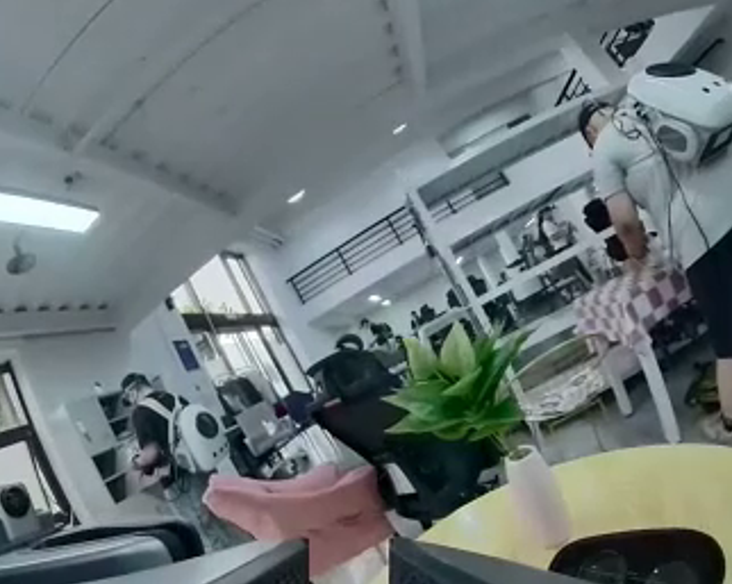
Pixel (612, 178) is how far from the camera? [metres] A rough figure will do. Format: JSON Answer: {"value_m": 1.22}
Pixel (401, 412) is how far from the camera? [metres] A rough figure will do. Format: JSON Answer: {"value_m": 1.15}
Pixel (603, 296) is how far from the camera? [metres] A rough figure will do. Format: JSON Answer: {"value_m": 1.47}
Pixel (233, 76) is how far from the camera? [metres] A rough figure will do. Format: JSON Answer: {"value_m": 1.95}
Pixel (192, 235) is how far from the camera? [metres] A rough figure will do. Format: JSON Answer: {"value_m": 3.08}
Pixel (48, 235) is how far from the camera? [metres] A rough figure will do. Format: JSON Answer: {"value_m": 1.97}
